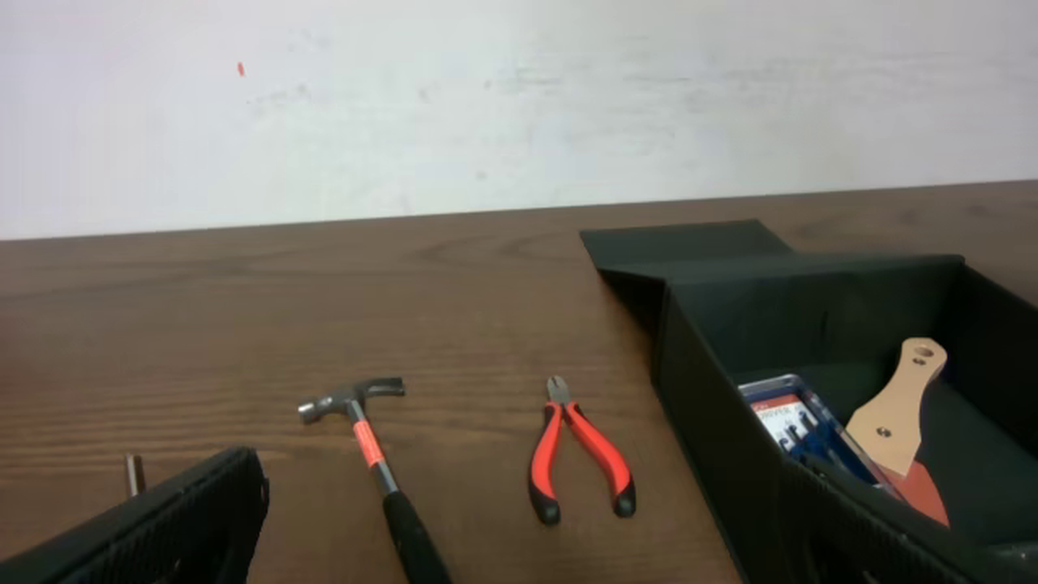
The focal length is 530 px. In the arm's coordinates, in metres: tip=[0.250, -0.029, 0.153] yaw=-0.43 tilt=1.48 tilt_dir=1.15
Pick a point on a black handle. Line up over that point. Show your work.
Black handle: pixel (416, 550)
Where the gripper would land: below the picture
Offset right in the picture: about -0.054 m
Offset up in the picture: about 0.087 m
Picture right, in the arm's axes = (cos(yaw), sin(yaw)) = (cos(-0.43), sin(-0.43)) = (0.909, -0.417)
Picture up, in the arm's axes = (-sin(yaw), cos(yaw)) = (0.417, 0.909)
Move = offset right * picture right + offset up * picture up = -0.054 * (0.909, -0.417) + 0.087 * (0.417, 0.909) = (-0.013, 0.102) m
New position = tip + move = (0.250, -0.029) + (-0.013, 0.102) = (0.237, 0.073) m
Distance to move = sqrt((-0.013)^2 + 0.102^2) = 0.103 m
Lined up before the move (within 0.02 m)? 0.103 >= 0.02, so no
